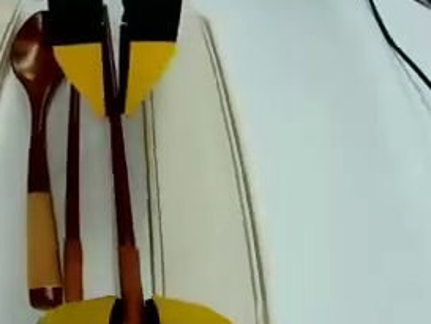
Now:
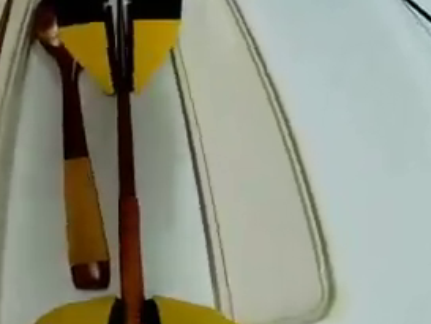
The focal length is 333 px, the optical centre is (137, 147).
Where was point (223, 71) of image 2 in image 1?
[190, 112]
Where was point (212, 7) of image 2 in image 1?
[190, 43]
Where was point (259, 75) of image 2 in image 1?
[226, 117]
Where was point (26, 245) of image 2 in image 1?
out of view
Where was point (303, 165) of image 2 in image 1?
[256, 209]
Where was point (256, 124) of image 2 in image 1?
[215, 166]
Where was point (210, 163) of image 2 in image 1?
[164, 201]
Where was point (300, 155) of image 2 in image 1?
[254, 200]
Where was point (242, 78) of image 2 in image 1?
[208, 119]
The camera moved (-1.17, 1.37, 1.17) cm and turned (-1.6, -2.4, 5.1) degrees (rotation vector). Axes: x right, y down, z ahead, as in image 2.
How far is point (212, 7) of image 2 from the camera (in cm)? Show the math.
Same point in image 1: (190, 43)
Lens distortion: too large to triangulate
Estimated depth ≈ 21.8 cm
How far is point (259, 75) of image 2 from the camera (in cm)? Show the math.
Same point in image 1: (226, 117)
Lens distortion: too large to triangulate
Estimated depth ≈ 18.7 cm
